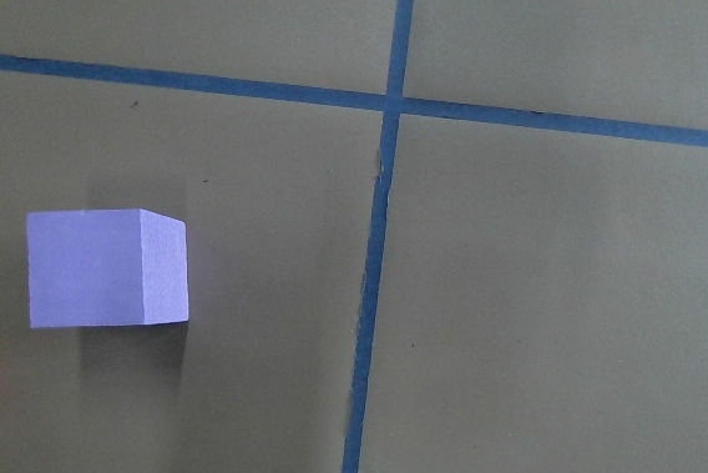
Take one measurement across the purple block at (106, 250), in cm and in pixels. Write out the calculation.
Physical size ≈ 5.9 cm
Opposite edges: (105, 210), (109, 326)
Size in pixels = √((109 − 105)² + (326 − 210)²) = 116 px
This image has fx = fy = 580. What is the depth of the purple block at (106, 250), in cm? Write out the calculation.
Distance from the camera = focal length × physical size / size in pixels = 580 × 5.9 / 116 = 29.5 cm
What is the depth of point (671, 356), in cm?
35.3
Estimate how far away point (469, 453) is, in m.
0.35
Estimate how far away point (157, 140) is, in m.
0.35
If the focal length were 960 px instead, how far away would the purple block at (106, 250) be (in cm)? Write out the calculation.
Distance from the camera = focal length × physical size / size in pixels = 960 × 5.9 / 116 = 48.8 cm
